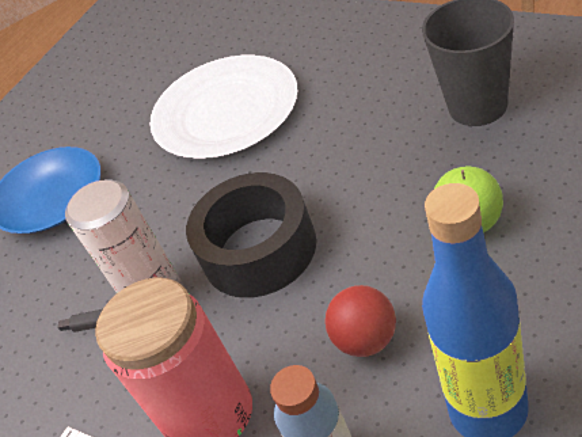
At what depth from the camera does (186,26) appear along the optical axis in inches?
42.23

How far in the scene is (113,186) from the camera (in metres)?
0.69

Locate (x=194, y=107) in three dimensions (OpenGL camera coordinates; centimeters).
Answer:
(-10.7, 12.4, -94.9)

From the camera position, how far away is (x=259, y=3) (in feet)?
3.50

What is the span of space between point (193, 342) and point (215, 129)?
38.3cm

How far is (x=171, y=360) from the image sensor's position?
1.873 ft

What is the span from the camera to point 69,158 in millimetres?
929

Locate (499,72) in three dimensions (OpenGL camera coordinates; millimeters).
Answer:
(196, 137, -769)

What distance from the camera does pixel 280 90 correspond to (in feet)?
3.02

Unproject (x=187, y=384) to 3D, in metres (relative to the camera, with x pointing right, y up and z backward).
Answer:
(-0.071, -0.115, -0.588)

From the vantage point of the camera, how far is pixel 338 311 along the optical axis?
65.0cm

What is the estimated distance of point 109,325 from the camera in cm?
58.4

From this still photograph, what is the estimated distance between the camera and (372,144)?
84.2cm
